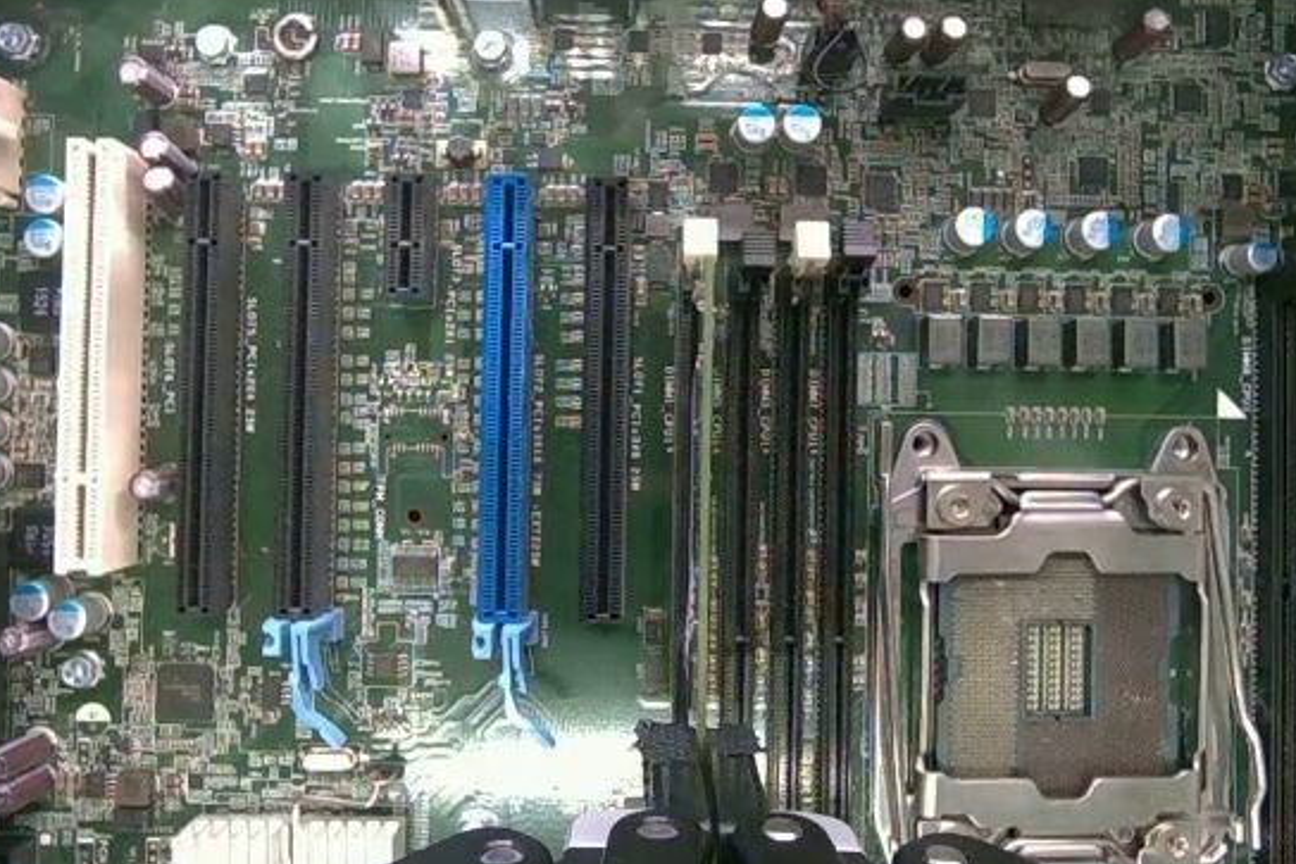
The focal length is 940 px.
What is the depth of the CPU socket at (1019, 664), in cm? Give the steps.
True size ~ 7.7 cm
Edges: (875, 661), (1244, 671)
Size in the image = sqrt((1244 - 875)**2 + (671 - 661)**2) = 369 px
Depth = focal length * true size / size in the image = 940 * 7.7 / 369 = 19.6 cm
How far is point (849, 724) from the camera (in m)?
0.197
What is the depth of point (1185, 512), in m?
0.195
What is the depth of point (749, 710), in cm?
19.5
